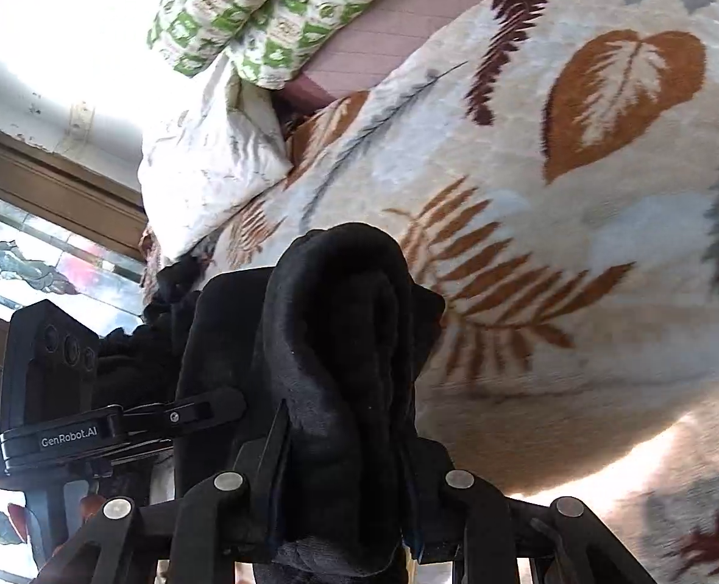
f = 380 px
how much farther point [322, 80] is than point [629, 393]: 13.8 inches
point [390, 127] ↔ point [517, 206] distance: 8.0 inches
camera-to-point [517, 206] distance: 8.3 inches
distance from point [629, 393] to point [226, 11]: 18.0 inches
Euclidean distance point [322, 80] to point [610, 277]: 18.5 inches
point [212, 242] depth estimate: 25.8 inches
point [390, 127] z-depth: 14.3 inches
